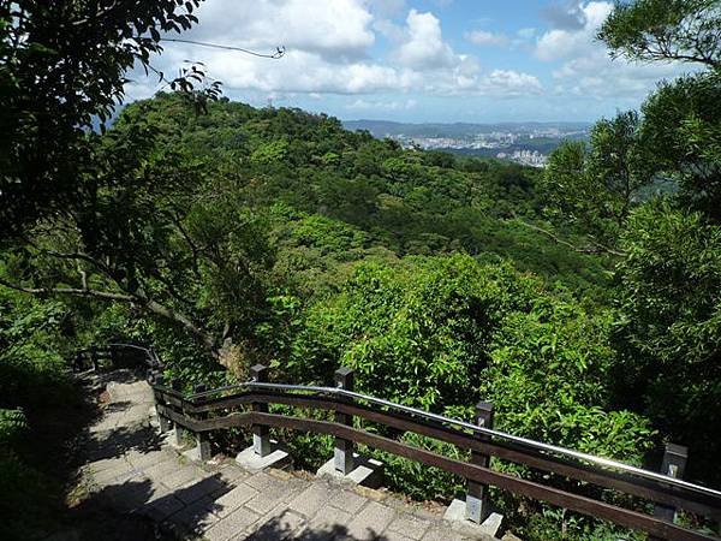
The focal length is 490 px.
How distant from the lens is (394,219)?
246 feet

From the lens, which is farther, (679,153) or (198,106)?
(679,153)

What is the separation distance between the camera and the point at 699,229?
180 inches

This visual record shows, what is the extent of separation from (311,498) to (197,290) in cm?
645

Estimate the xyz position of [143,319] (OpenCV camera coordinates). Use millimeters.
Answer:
(-4454, 999, 9969)

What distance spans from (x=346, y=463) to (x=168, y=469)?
248cm

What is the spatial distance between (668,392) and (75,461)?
789 cm

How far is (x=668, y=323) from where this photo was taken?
16.5ft

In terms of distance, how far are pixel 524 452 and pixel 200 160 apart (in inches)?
343

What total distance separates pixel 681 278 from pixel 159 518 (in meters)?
5.12

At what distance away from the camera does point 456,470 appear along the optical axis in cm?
357

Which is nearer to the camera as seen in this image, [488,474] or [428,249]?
[488,474]

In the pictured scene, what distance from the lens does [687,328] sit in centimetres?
439

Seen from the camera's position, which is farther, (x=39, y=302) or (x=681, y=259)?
(x=39, y=302)

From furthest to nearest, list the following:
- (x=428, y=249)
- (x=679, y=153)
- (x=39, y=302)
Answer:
(x=428, y=249)
(x=39, y=302)
(x=679, y=153)

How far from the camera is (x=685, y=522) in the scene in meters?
4.43

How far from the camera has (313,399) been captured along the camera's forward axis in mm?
4441

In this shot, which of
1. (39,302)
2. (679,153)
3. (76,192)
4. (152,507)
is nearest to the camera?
(76,192)

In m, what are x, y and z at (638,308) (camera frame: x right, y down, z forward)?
(3.10, 0.42, 5.41)

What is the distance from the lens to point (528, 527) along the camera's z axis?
3766 mm

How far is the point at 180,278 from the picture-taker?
4.72 meters

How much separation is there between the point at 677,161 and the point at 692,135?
1.56 meters

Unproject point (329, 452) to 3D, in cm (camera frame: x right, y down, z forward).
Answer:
(-33, 194, 517)
